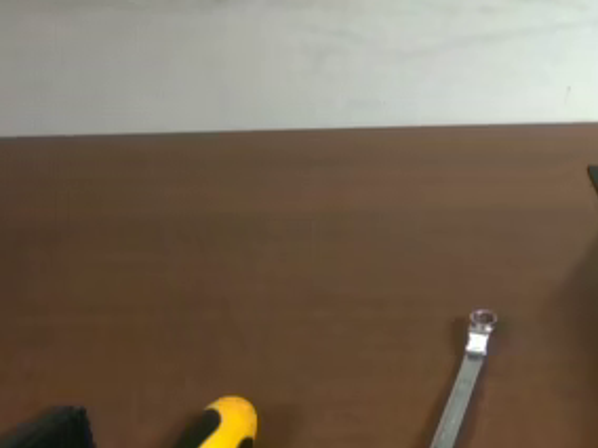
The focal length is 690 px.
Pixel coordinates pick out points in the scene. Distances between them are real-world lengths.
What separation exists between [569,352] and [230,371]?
0.588ft

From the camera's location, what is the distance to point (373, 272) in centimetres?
43.4

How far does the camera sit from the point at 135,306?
1.427 feet

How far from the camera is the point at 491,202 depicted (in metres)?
0.489

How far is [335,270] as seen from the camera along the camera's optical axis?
1.440ft

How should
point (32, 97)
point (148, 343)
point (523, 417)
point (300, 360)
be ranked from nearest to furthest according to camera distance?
1. point (523, 417)
2. point (300, 360)
3. point (148, 343)
4. point (32, 97)

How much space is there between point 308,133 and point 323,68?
0.200 feet

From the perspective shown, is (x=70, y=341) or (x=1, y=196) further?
(x=1, y=196)

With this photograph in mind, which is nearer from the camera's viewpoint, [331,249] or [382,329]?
[382,329]

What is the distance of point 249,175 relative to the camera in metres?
0.569

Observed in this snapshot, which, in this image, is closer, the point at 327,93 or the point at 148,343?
the point at 148,343

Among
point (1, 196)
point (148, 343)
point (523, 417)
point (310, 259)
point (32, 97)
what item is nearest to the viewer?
point (523, 417)

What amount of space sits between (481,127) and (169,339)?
0.347m

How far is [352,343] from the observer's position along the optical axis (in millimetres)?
377

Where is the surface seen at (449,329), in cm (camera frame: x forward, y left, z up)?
(37.6, -8.5, -5.9)

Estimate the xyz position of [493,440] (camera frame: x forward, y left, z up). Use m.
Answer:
(0.306, -0.089, -0.100)

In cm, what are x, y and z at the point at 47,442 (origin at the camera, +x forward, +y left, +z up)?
(9.2, 3.0, -2.7)

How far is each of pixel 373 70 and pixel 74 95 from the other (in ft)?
0.893

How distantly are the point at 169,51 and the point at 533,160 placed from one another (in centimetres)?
33.0

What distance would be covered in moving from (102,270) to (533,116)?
0.384 m

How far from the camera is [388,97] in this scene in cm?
61.3

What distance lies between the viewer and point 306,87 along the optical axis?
62.1 cm

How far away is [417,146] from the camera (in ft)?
1.918
